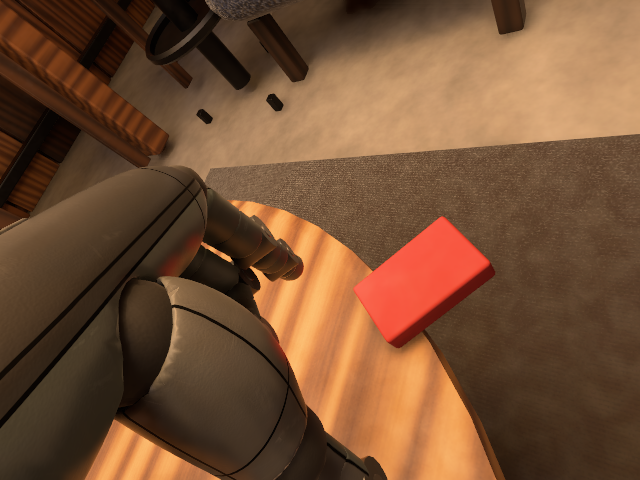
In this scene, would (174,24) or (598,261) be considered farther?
(174,24)

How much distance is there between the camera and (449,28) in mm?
1179

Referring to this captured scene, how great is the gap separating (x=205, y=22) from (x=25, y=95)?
159.5 cm

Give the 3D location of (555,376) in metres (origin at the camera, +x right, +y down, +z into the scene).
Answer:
(0.383, 0.222, 0.671)

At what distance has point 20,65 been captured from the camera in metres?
1.297

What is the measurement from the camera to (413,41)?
1.236m

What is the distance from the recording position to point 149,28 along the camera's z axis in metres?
2.654

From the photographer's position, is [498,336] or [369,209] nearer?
[498,336]

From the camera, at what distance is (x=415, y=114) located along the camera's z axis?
110.0 centimetres

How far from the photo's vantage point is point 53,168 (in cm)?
234.0

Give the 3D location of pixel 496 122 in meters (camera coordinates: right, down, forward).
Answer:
(0.409, -0.272, 0.955)

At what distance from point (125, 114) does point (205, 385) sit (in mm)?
1688

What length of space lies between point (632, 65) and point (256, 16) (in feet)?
3.130

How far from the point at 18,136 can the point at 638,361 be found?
8.913ft

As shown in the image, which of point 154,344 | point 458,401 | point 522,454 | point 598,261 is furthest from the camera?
point 598,261

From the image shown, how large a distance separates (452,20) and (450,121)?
14.87 inches

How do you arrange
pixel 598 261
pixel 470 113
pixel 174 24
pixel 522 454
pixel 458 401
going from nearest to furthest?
pixel 458 401 → pixel 522 454 → pixel 598 261 → pixel 470 113 → pixel 174 24

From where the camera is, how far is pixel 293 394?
0.340 feet

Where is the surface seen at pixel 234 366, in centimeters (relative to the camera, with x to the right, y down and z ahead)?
(-1.8, 2.7, 8.9)

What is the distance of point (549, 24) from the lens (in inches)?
39.38

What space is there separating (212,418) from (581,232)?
2.717ft

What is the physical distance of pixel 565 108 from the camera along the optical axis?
34.63 inches

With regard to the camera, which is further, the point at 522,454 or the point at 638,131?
the point at 638,131
